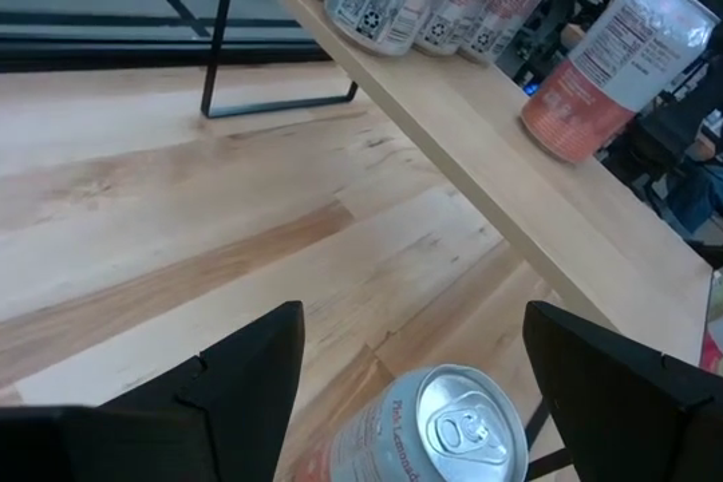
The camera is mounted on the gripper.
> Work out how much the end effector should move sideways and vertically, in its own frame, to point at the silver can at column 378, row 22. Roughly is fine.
1 cm left, 9 cm up
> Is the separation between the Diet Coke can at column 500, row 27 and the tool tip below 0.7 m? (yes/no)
yes
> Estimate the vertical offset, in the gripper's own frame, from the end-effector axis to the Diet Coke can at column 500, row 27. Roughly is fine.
10 cm up
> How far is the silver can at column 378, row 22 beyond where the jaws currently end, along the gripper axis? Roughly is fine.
19 cm
